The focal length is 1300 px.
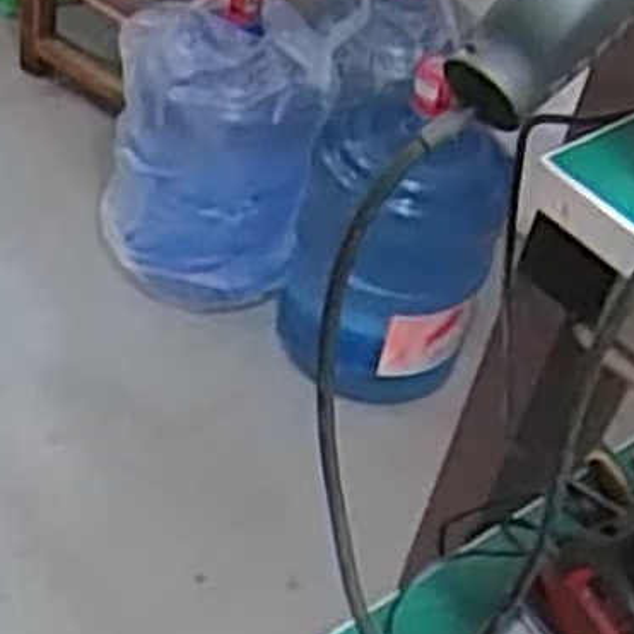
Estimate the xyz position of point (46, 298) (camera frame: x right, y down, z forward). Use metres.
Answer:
(-0.391, -0.027, 1.859)

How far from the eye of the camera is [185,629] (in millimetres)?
1518

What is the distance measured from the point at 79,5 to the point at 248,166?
547 mm

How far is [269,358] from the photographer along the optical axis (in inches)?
71.75

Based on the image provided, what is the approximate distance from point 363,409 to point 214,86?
487mm

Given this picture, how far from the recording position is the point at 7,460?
1669 millimetres

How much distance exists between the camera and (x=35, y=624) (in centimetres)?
150.1

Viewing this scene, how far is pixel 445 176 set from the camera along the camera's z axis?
157.8cm

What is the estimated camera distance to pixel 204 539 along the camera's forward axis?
1.599 metres

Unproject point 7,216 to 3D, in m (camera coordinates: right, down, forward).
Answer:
(-0.478, -0.155, 1.973)

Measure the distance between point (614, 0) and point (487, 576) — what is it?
0.381m

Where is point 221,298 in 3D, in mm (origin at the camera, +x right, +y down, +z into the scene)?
(-141, -28, 1906)

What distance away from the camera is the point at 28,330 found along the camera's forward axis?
5.931ft

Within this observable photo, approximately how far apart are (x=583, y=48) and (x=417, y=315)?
51.39 inches

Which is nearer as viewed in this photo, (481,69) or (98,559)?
(481,69)

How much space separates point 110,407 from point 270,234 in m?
0.324

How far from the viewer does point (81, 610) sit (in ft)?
4.992

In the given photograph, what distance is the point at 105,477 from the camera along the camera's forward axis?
1669mm

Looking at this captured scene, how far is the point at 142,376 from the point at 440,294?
423 mm
